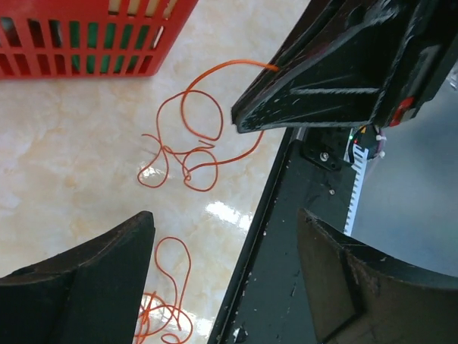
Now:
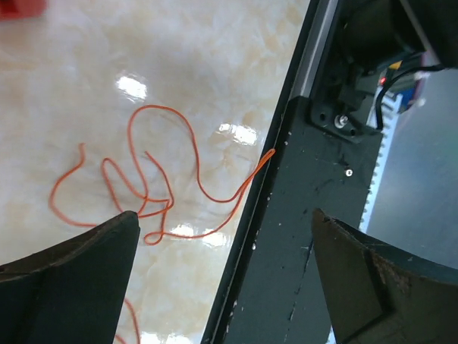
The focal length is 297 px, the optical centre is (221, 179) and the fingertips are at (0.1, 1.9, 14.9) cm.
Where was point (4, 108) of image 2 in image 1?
[123, 119]
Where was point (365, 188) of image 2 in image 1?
[345, 206]
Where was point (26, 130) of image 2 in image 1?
[131, 131]
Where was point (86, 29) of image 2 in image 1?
[171, 87]
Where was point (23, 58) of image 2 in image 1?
[137, 97]
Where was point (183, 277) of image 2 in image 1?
[214, 245]
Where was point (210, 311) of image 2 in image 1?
[231, 277]
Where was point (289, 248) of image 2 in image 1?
[290, 239]
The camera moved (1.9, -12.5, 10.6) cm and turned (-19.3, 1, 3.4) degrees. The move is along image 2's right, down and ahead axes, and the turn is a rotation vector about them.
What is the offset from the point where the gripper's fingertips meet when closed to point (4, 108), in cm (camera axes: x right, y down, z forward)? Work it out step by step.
Same point in image 1: (123, 119)
Lens distortion: small
Corrected for the turn = (123, 119) rotated by (19.3, -1, -3.4) degrees = (96, 9)
Disparity in y = 9 − 108 = -99 px
Pixels from centre = 9 − 179 = -170 px
Depth = (focal length × move down − pixels from centre × move ahead) ÷ disparity = (297 × (-12.5) − (-170) × 10.6) ÷ (-99) = (-3712.5 − (-1802)) ÷ (-99) = -1910.5 ÷ (-99) = 19.3 cm
Right of the camera ≈ -14.3 cm
Down from the camera ≈ -4.7 cm
Offset = (right, down, depth) − fingertips = (-14.3, -4.7, 19.3) − (0.1, 1.9, 14.9) = (-14.4, -6.6, 4.4) cm
Between the fingers? no
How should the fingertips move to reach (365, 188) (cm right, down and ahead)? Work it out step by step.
Same point in image 1: (345, 206)
Lens distortion: small
Corrected for the turn = (345, 206) rotated by (19.3, -1, -3.4) degrees = (341, 97)
Disparity in y = 97 − 188 = -91 px
Pixels from centre = 97 − 179 = -82 px
Depth = (focal length × move down − pixels from centre × move ahead) ÷ disparity = (297 × (-12.5) − (-82) × 10.6) ÷ (-91) = (-3712.5 − (-869.2)) ÷ (-91) = -2843.3 ÷ (-91) = 31.2 cm
Right of the camera = (x − centre x) × depth ÷ focal length = (365 − 221) × 31.2 ÷ 297 = 15.1 cm
Down from the camera = (y − centre y) × depth ÷ focal length = (188 − 179) × 31.2 ÷ 297 = 0.9 cm
Offset = (right, down, depth) − fingertips = (15.1, 0.9, 31.2) − (0.1, 1.9, 14.9) = (15.0, -1.0, 16.3) cm
Between the fingers? no
